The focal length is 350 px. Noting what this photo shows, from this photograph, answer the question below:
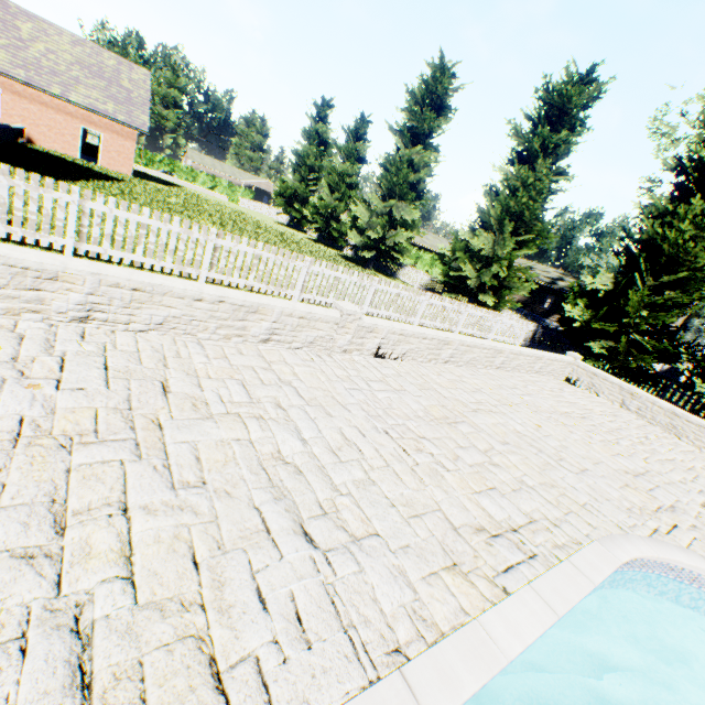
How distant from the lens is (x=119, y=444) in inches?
119

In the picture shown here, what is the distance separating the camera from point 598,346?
14.0 meters

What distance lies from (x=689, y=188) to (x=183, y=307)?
1815 centimetres

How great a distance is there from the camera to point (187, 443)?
334cm

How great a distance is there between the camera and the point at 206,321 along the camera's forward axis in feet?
17.6

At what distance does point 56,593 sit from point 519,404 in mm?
8459

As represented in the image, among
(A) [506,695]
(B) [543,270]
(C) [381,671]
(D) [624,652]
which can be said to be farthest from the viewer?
(B) [543,270]

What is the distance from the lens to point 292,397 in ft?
15.9

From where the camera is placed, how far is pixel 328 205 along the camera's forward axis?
29641mm

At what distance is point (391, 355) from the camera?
7.90 metres

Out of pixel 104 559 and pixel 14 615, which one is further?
pixel 104 559

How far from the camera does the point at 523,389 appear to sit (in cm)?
980

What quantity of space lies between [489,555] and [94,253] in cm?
842

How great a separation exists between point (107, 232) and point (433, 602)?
819 cm

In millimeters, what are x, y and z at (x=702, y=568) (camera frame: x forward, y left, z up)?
(4535, -4500, -2785)

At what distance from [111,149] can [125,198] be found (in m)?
14.2

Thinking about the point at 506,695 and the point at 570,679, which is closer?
the point at 506,695

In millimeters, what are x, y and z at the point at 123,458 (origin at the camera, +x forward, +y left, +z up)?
(2916, 1891, -879)

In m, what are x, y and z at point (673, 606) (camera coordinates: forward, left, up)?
(4.81, -4.38, -3.46)

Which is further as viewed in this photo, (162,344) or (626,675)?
(626,675)

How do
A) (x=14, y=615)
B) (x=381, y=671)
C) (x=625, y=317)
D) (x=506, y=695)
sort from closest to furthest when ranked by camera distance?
(x=14, y=615) < (x=381, y=671) < (x=506, y=695) < (x=625, y=317)

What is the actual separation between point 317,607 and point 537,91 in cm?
2055

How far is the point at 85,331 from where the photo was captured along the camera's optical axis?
4.50 metres
